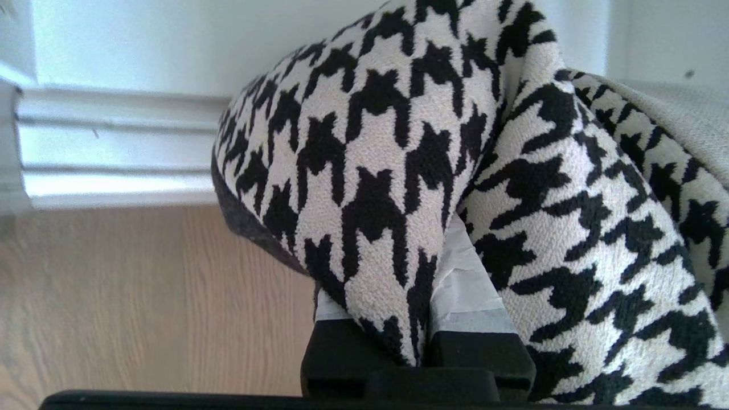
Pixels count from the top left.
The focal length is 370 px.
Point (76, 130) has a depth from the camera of 34cm.
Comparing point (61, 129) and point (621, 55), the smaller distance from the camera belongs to point (61, 129).
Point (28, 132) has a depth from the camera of 32cm.
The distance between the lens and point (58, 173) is 34cm.
